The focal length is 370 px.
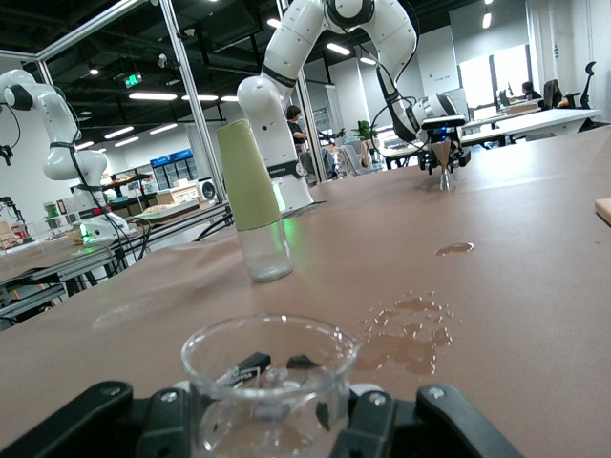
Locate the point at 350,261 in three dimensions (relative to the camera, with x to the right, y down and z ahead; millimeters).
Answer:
(64, 47, 552)

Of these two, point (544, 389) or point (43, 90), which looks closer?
point (544, 389)

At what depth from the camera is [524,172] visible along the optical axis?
0.892m

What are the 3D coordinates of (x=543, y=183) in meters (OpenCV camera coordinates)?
(0.470, -0.094, 0.731)

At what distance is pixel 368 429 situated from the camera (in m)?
0.098

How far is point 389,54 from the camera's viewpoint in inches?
38.31

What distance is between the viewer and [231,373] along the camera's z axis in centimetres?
18.0

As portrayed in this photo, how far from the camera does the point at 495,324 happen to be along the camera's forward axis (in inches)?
12.12

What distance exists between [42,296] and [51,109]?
763 mm

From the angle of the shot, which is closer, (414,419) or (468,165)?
(414,419)

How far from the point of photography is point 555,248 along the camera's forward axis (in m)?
0.425

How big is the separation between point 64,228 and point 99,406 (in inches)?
89.92

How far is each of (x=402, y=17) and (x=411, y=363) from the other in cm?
93.1

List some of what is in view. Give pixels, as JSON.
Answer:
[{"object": "cup", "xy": [271, 383]}]

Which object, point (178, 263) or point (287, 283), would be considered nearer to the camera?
point (287, 283)

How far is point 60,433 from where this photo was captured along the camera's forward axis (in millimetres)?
96

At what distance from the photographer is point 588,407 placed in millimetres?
208

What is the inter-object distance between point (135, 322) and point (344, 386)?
0.446m
